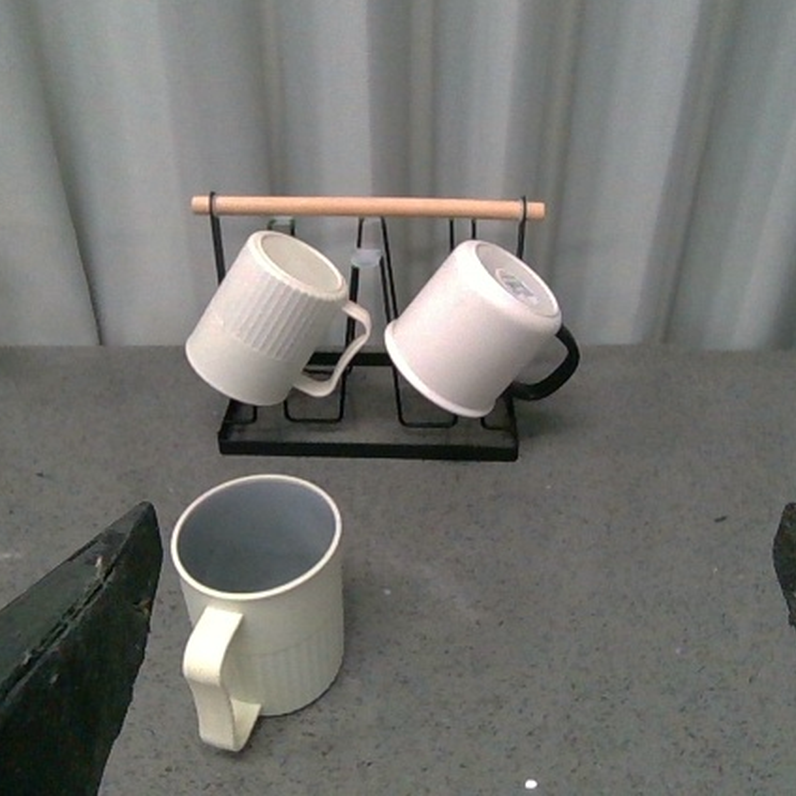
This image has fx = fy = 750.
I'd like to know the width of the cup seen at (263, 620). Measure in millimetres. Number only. 76
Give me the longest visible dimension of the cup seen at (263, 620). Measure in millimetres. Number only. 119
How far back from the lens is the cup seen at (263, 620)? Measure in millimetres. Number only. 335
